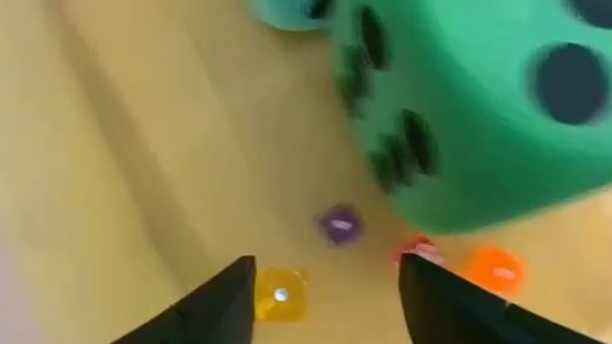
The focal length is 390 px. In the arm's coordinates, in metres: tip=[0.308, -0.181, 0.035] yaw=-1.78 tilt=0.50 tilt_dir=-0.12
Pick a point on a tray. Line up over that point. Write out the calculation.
Tray: at (183, 119)
Spot straight below the gripper: (332, 275)
Error right in the image ≈ -0.062 m
Error up in the image ≈ 0.066 m
Image right, in the arm's axes = (cos(yaw), sin(yaw)) = (cos(-1.78), sin(-1.78)) = (-0.208, -0.978)
Image up, in the arm's axes = (-sin(yaw), cos(yaw)) = (0.978, -0.208)
Move = error right × image right + error up × image up = -0.062 × (-0.208, -0.978) + 0.066 × (0.978, -0.208) = (0.077, 0.047) m
Target = tip + move = (0.308, -0.181) + (0.077, 0.047) = (0.385, -0.134) m
Length of the move = √(0.077² + 0.047²) = 0.090 m
Lined up already (within 0.02 m)? 0.090 ≥ 0.02, so no
